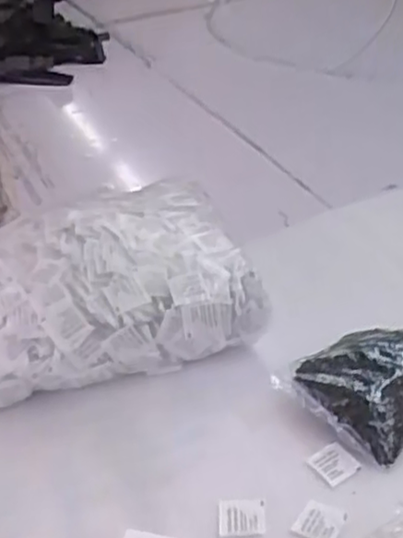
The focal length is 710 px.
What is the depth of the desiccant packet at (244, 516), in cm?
64.7
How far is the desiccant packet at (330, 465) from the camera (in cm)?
69.1
